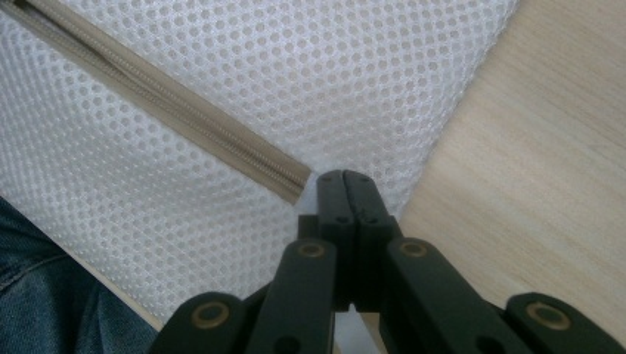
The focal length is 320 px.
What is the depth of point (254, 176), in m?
0.113
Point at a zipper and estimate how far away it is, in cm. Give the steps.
Position in the image: (203, 123)
Edge pixels: (143, 108), (166, 74)
Size in pixels = sqrt((166 - 143)^2 + (108 - 74)^2) = 41 px
Actual size ≈ 1.4 cm
Depth = focal length * actual size / size in pixels = 320 * 1.4 / 41 = 10.9 cm
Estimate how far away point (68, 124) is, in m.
0.102
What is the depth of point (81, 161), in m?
0.116
